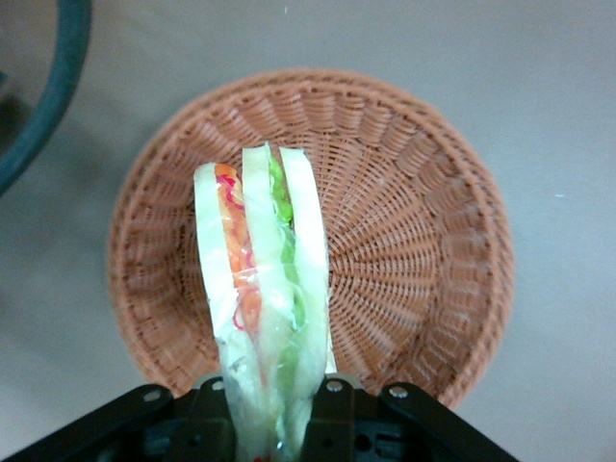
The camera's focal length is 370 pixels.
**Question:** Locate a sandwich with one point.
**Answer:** (263,290)

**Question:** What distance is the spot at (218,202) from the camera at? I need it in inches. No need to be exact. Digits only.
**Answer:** 5

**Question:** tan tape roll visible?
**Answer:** No.

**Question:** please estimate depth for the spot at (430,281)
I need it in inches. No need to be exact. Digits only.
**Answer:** 12

